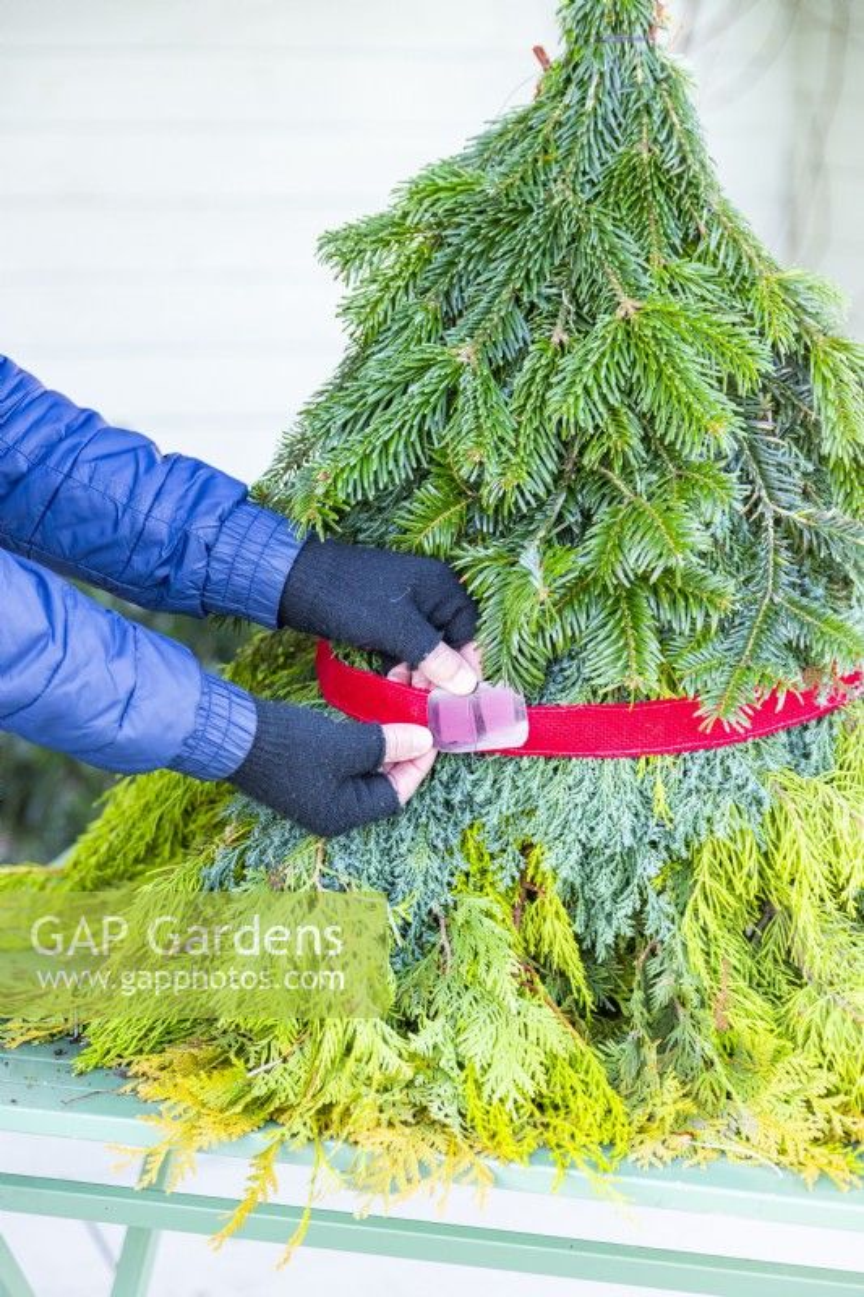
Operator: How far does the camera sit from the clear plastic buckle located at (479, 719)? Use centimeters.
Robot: Around 125.9 centimeters.
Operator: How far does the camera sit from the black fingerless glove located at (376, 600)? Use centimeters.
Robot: Around 126.5 centimeters.
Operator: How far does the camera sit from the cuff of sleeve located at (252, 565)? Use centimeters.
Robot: Around 130.5 centimeters.
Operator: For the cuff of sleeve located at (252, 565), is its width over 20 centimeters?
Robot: no
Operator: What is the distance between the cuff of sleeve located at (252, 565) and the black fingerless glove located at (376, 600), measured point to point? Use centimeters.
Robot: ~9.7 centimeters
